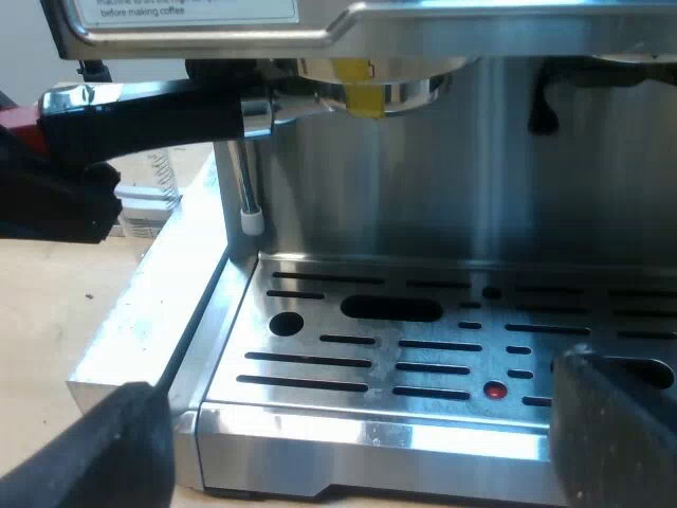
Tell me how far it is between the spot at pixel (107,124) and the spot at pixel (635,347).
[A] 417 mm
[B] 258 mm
[B]
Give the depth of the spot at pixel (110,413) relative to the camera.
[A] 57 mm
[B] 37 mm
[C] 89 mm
[C]
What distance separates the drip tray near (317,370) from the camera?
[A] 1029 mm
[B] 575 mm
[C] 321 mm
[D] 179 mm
[C]
